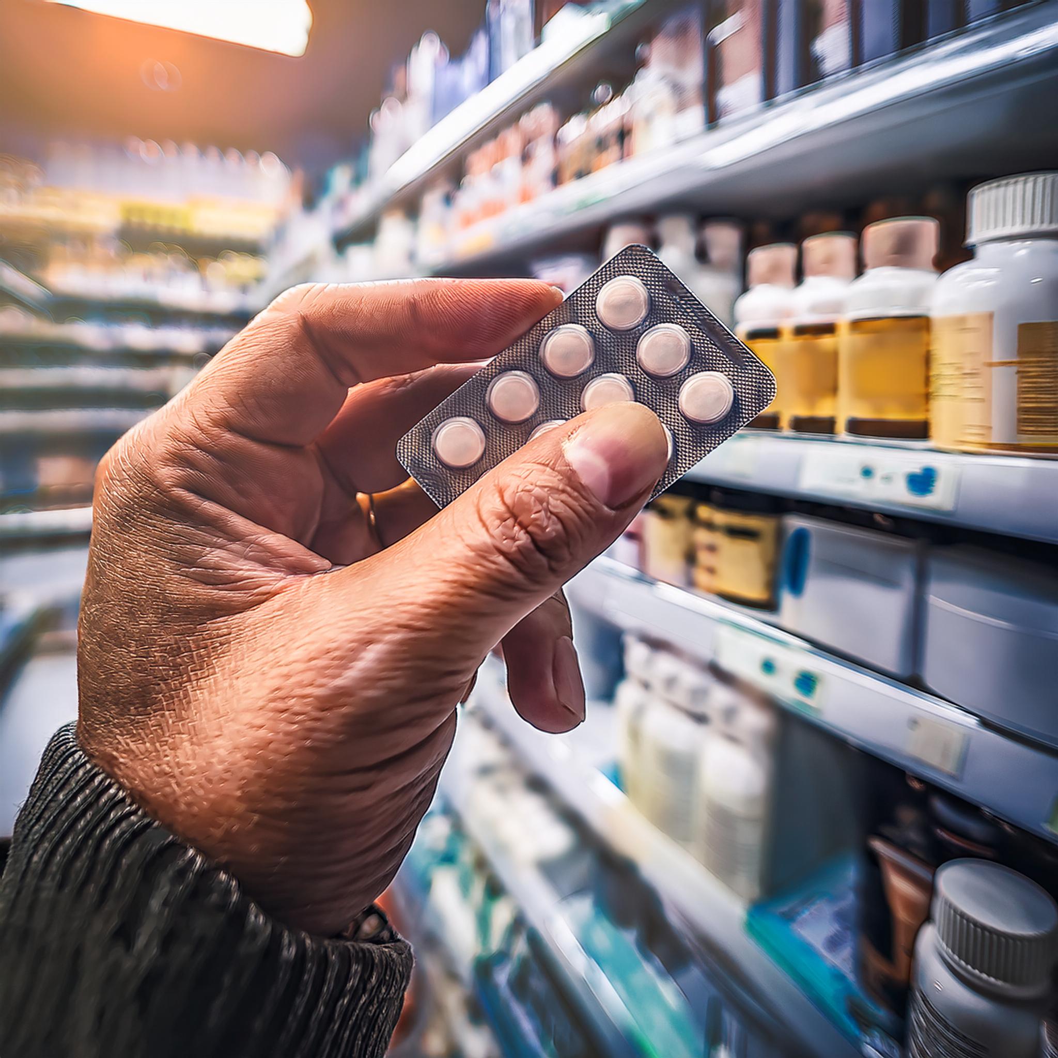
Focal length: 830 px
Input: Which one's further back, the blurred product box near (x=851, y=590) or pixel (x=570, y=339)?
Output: the blurred product box near (x=851, y=590)
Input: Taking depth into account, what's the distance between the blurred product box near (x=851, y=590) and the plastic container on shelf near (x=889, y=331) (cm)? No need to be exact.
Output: 13 cm
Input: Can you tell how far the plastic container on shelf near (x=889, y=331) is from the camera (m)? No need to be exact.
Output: 0.40 m
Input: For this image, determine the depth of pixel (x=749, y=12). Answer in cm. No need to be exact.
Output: 47 cm
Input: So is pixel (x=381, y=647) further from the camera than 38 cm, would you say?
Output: no
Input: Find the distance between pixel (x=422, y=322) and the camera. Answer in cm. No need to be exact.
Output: 40 cm
